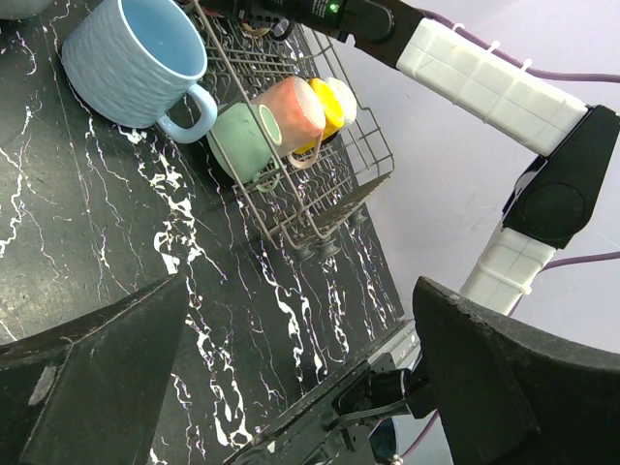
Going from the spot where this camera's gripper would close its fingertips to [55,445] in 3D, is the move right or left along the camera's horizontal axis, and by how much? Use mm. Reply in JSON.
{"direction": "left", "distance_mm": 46}

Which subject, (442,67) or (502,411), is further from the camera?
(442,67)

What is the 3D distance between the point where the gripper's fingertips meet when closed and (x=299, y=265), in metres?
0.383

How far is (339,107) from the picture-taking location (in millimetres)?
572

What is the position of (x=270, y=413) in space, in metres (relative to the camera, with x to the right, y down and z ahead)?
(-0.034, 0.186, 0.395)

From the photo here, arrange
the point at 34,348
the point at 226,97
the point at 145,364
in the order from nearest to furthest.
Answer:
the point at 34,348 → the point at 145,364 → the point at 226,97

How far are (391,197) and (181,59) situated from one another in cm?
54.8

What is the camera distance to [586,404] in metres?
0.057

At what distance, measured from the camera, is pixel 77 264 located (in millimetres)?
287

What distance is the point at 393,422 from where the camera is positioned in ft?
1.906

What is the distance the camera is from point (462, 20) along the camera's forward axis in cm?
72.9

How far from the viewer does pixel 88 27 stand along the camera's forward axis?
0.309 metres

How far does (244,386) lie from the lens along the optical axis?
1.243 ft

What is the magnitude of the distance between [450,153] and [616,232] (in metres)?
0.302

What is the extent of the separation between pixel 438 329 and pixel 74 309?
26.2 cm

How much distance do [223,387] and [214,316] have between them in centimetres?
6.8

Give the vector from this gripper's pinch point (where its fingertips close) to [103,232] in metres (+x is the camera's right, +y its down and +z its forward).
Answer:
(-0.163, -0.022, 0.163)

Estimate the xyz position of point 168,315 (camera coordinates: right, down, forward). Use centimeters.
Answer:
(-4.6, 2.7, 12.8)

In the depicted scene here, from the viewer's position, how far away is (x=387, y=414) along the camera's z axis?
51.9cm

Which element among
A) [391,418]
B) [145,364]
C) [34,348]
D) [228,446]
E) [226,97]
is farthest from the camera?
[391,418]

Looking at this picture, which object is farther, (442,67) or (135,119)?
(442,67)

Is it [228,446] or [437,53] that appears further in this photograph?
[437,53]

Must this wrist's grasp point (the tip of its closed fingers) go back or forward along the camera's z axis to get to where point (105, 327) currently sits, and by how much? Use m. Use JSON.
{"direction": "back", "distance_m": 0.059}

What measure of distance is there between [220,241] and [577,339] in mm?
645

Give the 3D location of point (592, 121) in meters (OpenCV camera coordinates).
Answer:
(0.265, -0.104, 0.344)

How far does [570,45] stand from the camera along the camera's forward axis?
639 mm

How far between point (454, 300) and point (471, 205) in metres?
0.685
